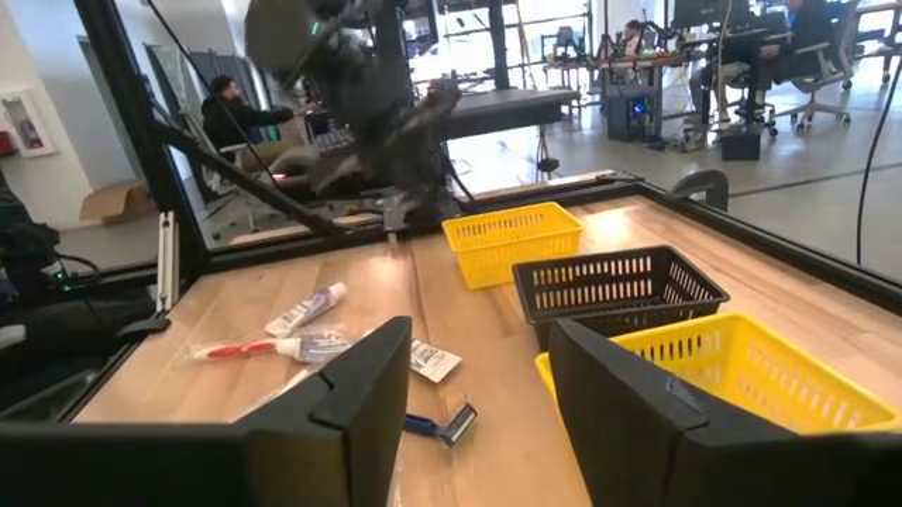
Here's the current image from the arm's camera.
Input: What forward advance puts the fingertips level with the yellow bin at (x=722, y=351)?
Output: 7.2 inches.
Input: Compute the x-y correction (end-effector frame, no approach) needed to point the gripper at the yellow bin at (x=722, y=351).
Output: 7.2 inches right and 4.7 inches down.
